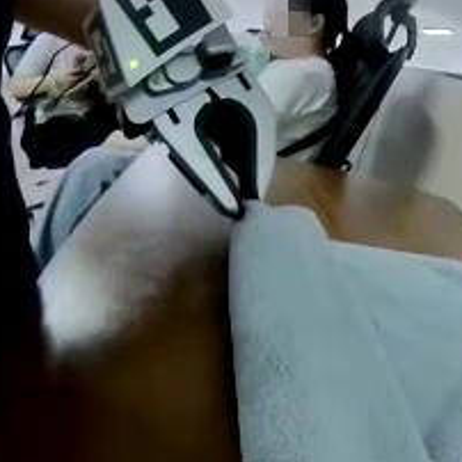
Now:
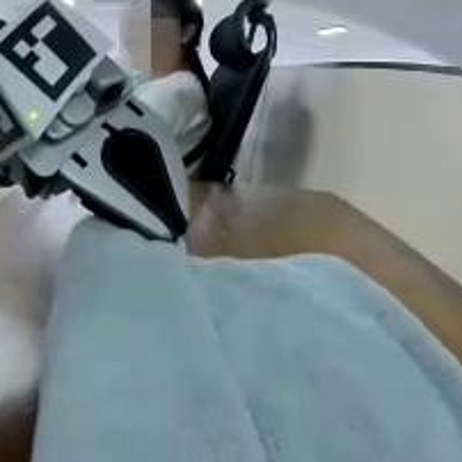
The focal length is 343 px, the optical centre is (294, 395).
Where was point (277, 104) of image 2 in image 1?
[399, 104]
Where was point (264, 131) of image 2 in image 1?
[381, 127]
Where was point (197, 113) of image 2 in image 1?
[320, 98]
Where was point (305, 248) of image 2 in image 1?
[440, 248]
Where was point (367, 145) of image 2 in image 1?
out of view
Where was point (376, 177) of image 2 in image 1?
out of view
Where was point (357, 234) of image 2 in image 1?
out of view
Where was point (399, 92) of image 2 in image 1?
out of view
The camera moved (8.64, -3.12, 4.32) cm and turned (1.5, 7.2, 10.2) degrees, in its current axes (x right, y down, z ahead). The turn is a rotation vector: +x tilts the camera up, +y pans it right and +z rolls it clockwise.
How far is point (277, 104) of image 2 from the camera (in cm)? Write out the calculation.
Same point in image 1: (399, 104)
Lens distortion: too large to triangulate
Depth by eye ~ 80.5 cm
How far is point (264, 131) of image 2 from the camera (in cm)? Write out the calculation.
Same point in image 1: (381, 127)
Lens distortion: too large to triangulate
Depth by eye ~ 90.9 cm
